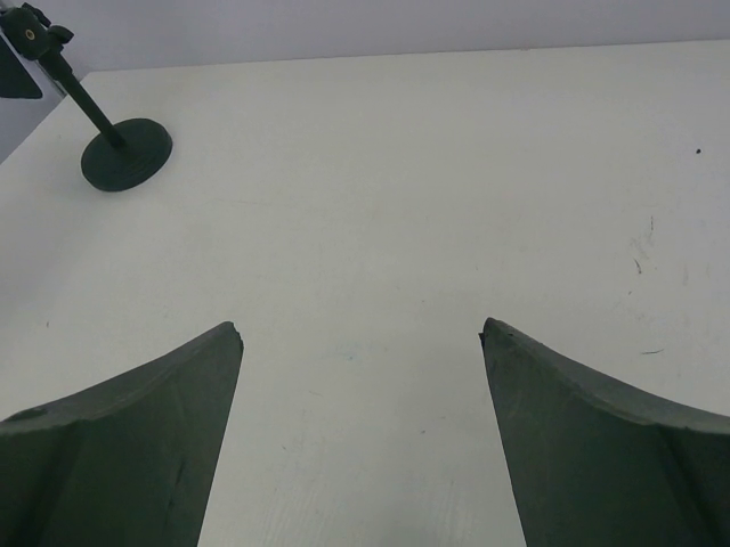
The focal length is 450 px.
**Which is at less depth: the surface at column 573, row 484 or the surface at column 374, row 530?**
The surface at column 573, row 484

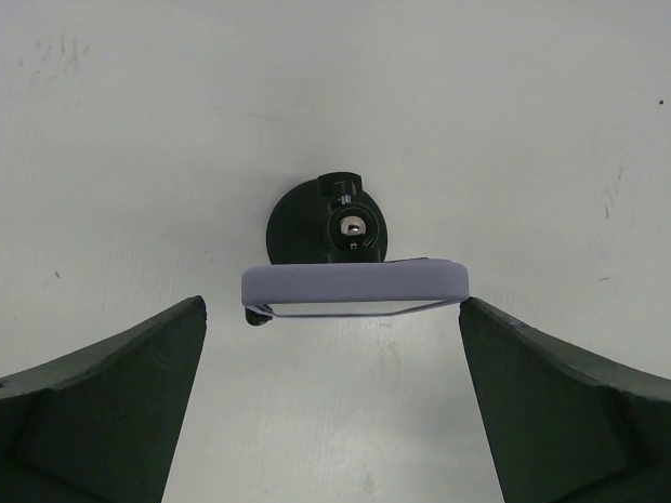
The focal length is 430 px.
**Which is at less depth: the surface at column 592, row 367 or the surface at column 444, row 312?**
The surface at column 592, row 367

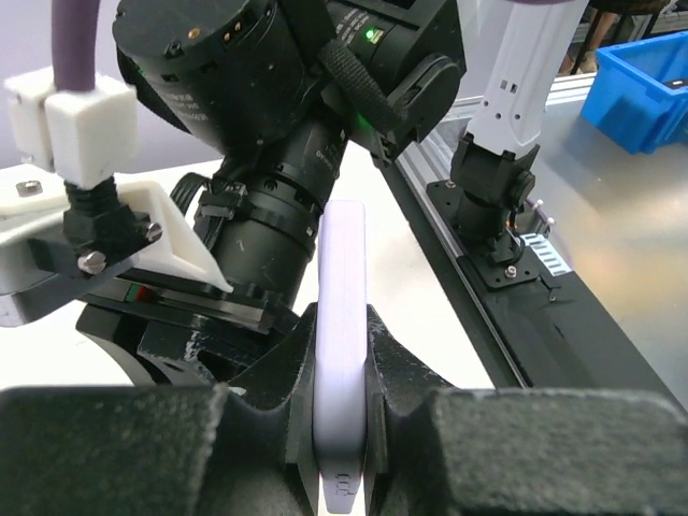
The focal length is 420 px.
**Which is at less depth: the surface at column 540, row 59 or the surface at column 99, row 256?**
The surface at column 99, row 256

